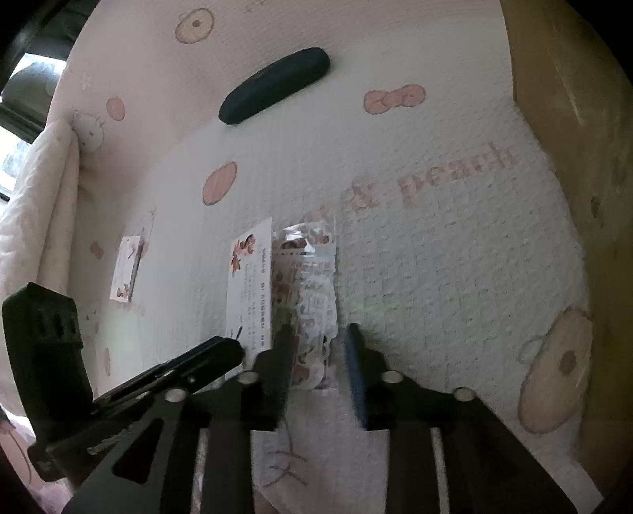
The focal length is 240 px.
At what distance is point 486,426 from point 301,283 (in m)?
0.126

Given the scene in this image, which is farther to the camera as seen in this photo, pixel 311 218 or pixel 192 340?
pixel 192 340

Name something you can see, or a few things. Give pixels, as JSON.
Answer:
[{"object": "clear sticker packet", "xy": [313, 277]}, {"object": "box", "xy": [570, 119]}]

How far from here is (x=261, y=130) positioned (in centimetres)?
22.9

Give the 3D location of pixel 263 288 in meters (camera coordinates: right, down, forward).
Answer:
(-0.033, 0.015, 0.146)

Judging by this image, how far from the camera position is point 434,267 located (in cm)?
11.5

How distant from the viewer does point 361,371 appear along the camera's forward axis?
83mm

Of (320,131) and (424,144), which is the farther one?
(320,131)

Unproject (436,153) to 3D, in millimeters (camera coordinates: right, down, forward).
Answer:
(75, -71, 129)

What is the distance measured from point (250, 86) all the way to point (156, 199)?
0.804 ft

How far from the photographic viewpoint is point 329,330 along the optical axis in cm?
13.3

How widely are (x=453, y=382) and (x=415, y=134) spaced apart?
153 mm

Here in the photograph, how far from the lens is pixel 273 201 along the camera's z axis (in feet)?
0.609

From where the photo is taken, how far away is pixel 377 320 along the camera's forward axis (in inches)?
4.81

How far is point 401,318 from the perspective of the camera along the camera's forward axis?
116 millimetres

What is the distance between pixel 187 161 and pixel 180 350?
274 mm

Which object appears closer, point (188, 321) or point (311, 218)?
point (311, 218)

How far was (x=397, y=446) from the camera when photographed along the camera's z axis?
5.1 centimetres
